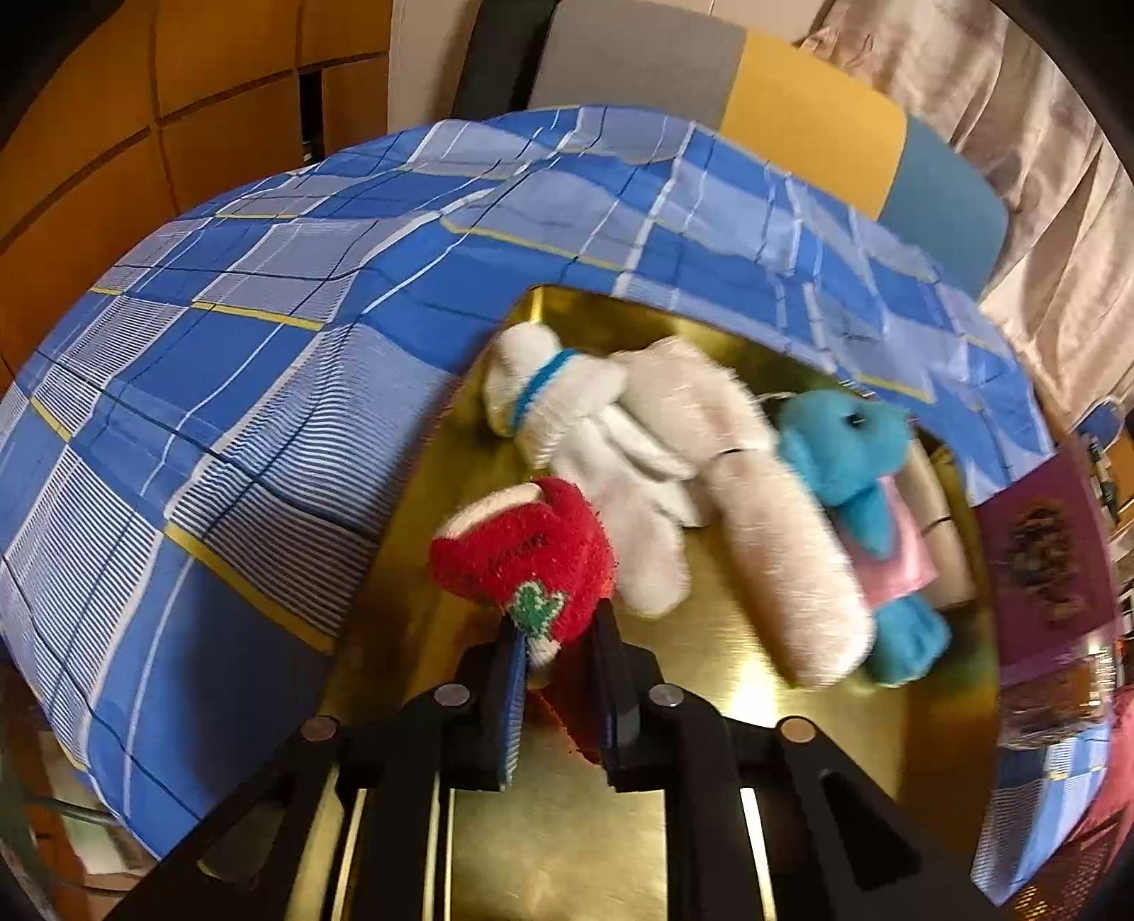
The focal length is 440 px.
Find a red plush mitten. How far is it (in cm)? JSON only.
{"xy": [529, 551], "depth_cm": 10.4}
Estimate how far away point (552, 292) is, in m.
0.200
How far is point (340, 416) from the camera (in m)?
0.198
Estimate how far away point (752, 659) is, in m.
0.160
